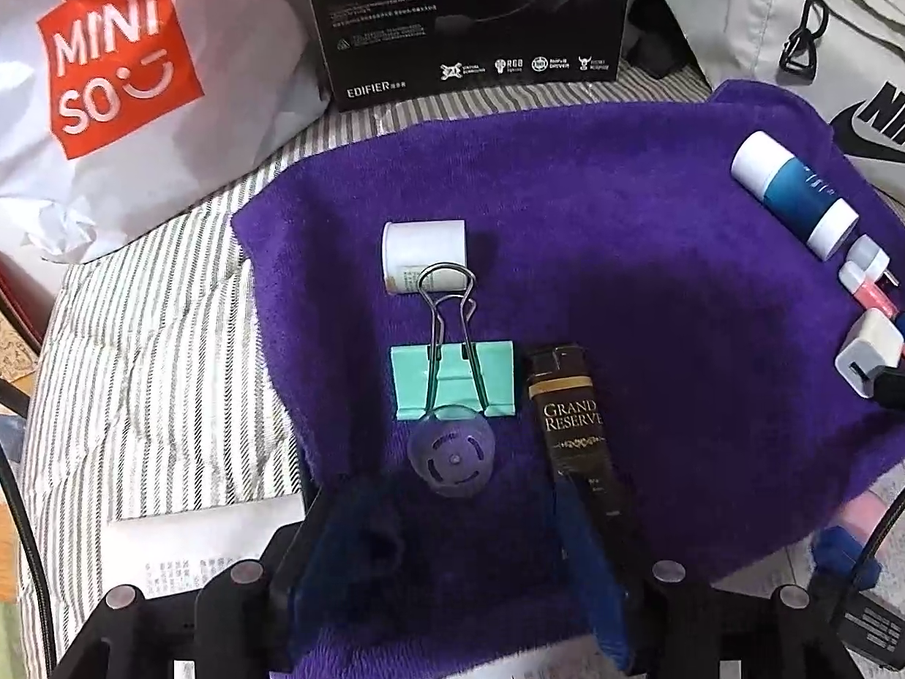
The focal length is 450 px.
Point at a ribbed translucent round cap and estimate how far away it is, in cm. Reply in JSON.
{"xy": [450, 459], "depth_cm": 15.1}
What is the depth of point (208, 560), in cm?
14.0
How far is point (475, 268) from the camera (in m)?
0.19
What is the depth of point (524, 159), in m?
0.20
